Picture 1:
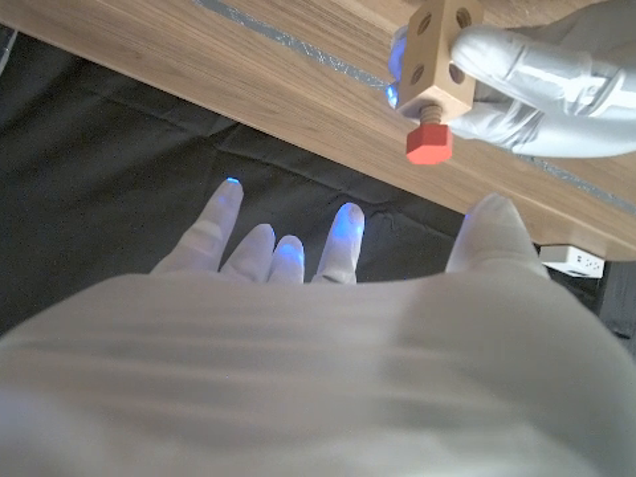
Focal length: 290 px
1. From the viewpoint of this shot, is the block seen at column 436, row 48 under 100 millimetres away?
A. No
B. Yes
A
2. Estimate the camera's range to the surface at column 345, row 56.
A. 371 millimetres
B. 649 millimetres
A
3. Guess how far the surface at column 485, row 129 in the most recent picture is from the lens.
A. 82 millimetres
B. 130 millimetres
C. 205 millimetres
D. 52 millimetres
C
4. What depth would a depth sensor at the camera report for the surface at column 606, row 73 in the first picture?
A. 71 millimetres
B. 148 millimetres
B
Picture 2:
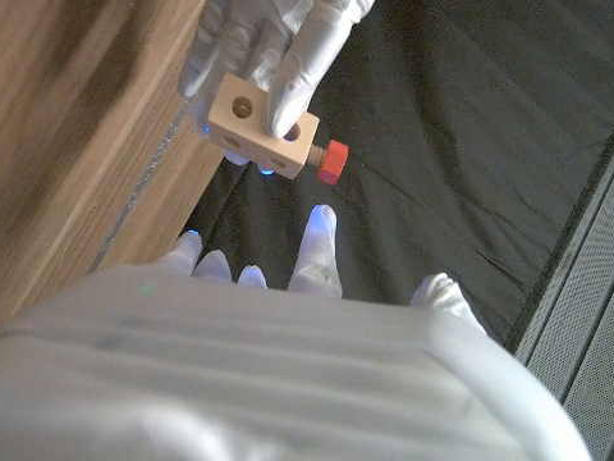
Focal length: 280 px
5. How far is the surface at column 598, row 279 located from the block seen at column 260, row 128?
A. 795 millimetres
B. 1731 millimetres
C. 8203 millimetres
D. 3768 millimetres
B
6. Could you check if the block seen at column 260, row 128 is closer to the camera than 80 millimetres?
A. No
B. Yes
A
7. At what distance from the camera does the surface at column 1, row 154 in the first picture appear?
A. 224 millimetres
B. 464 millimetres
B
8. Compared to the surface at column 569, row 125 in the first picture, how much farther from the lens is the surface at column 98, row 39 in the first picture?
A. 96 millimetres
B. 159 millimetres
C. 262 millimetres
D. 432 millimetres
C
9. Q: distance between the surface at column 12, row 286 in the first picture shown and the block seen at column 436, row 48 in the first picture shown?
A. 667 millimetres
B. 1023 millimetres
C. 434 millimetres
A
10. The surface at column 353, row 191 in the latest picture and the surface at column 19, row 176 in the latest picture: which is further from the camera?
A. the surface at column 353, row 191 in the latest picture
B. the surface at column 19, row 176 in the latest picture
A
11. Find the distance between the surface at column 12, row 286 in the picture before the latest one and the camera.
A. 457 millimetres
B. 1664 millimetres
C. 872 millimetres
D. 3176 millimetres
A
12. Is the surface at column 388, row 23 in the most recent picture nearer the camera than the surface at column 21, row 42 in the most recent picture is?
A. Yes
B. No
B
